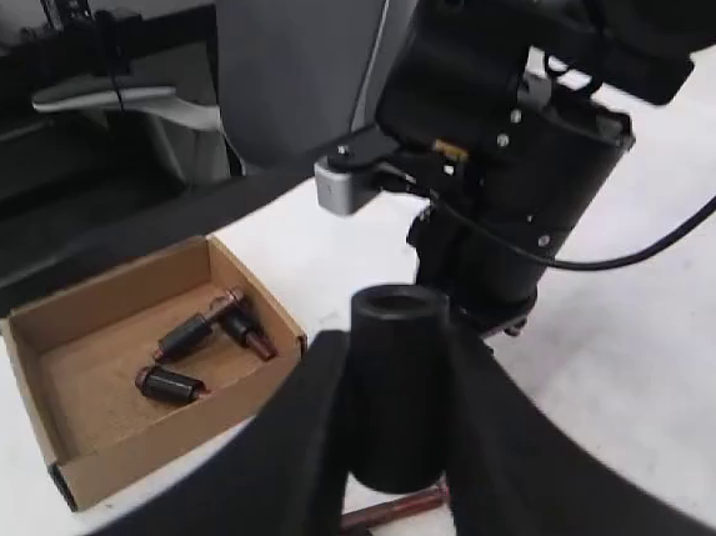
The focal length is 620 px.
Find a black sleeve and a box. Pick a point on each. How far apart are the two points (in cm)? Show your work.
Black sleeve: at (391, 399), depth ~ 10.4 cm
Box: at (61, 310), depth ~ 44.6 cm
Offset in the image plane ~ 23.7 cm
Depth offset = 44.6 - 10.4 = 34.2 cm
Total distance = sqrt(offset in the image plane**2 + depth offset**2) = sqrt(23.7**2 + 34.2**2) = 41.6 cm
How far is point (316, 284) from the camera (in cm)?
50.0
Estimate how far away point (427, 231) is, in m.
0.31
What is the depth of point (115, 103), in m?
1.16
